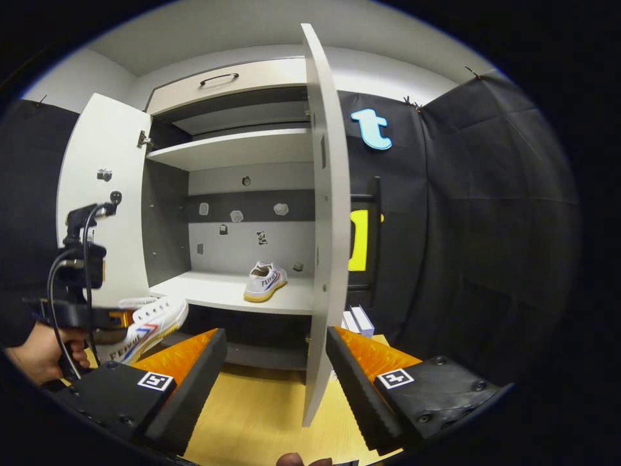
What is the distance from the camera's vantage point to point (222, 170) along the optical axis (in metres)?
0.692

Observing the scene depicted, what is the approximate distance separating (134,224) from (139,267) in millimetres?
133

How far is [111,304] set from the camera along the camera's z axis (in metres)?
0.278

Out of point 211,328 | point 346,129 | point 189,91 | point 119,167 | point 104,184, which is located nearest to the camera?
point 104,184

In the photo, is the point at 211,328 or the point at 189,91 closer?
the point at 189,91

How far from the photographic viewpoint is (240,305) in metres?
0.436

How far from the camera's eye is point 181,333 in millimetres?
500

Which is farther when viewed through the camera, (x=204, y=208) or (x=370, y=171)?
(x=370, y=171)

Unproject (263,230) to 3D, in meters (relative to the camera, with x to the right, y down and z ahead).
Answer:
(-0.164, -0.009, 0.713)

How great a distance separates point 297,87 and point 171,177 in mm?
519

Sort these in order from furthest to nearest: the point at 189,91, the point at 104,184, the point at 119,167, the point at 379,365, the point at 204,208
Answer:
the point at 204,208 → the point at 189,91 → the point at 119,167 → the point at 104,184 → the point at 379,365

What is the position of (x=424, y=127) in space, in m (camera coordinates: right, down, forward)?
(0.693, -0.675, 0.918)

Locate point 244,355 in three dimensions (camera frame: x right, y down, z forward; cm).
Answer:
(-16.4, 38.2, 45.5)

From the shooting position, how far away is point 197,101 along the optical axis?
391 millimetres

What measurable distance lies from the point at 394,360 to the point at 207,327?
687mm

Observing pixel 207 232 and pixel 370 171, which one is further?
pixel 370 171

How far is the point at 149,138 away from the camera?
39.5cm

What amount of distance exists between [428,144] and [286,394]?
1.375 m

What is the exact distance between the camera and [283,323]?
65.7cm

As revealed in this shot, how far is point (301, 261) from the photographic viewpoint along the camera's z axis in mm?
718

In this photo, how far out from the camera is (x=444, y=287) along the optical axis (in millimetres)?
829

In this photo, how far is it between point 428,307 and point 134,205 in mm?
1315

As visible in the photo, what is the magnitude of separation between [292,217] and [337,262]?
55.3 cm
